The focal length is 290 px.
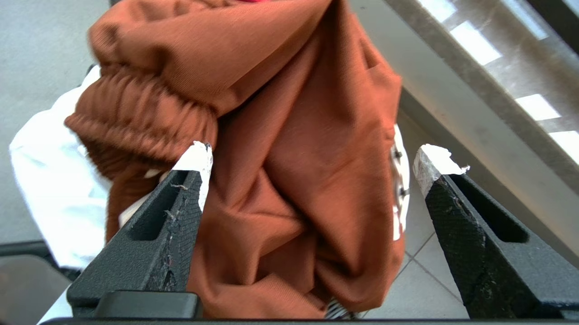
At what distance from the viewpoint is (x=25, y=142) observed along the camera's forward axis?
0.880 feet

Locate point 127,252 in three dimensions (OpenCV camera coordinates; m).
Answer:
(-0.040, 0.022, 0.071)

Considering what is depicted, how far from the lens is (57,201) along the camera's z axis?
269 millimetres

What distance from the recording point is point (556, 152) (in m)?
0.418

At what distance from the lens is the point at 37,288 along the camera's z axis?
1.187 ft

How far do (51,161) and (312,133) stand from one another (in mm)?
246

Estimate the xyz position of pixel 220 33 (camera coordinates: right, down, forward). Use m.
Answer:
(-0.034, -0.060, 0.136)

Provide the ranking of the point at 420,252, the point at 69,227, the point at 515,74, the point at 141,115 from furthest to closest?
the point at 420,252
the point at 515,74
the point at 69,227
the point at 141,115

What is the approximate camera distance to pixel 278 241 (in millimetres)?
199

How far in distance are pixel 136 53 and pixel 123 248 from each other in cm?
10.0

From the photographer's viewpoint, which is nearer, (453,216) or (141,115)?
(453,216)

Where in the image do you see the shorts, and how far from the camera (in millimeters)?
[294, 136], 188 millimeters

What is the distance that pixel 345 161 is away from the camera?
190mm

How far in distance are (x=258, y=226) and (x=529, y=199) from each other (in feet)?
2.137

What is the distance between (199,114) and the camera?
15.5 cm

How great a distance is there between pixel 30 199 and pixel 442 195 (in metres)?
0.340

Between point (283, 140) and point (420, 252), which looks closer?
point (283, 140)

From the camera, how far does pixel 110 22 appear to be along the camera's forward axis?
0.483 feet
